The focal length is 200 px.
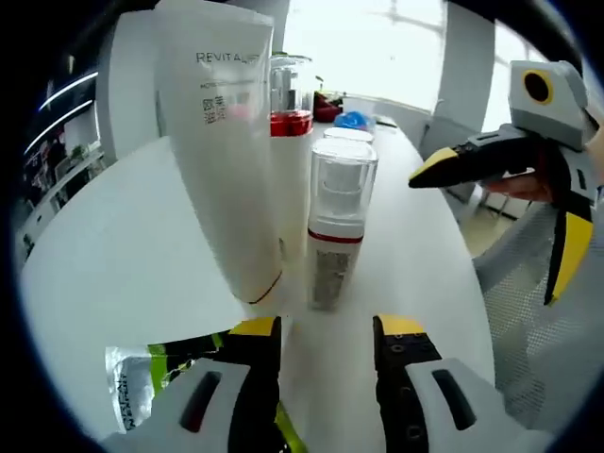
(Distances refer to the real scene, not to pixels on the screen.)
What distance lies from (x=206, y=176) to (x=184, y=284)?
14.1 cm

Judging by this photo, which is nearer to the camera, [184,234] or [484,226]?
[184,234]

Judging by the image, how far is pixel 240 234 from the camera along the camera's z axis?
8.2 centimetres

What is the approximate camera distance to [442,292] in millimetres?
168

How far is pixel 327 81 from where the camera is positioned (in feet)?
5.528

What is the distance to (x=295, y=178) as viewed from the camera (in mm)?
116

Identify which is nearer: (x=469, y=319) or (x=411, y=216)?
(x=469, y=319)

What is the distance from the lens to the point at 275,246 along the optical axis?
108 millimetres

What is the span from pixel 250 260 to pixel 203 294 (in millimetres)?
93

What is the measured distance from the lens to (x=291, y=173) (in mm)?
113

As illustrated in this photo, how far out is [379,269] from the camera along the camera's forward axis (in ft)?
0.617

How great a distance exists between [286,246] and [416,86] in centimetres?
227.6

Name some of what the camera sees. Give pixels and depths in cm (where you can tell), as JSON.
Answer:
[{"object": "jar", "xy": [349, 138], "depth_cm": 9.3}, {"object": "taller red-collared bottle", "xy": [291, 109], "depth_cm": 9.8}, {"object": "mesh chair", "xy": [538, 311]}, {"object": "clear-capped pump bottle", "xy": [335, 226]}, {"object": "tall white tube", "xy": [226, 142], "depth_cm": 5.8}, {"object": "round white table", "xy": [113, 245]}]

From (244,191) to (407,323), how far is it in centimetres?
9.9

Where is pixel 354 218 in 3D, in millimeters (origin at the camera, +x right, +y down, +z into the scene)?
(15, -6, 90)

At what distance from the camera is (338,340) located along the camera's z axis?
5.20 inches

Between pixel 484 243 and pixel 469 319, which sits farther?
pixel 484 243

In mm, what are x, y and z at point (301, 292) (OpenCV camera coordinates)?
(-17, 50, 162)
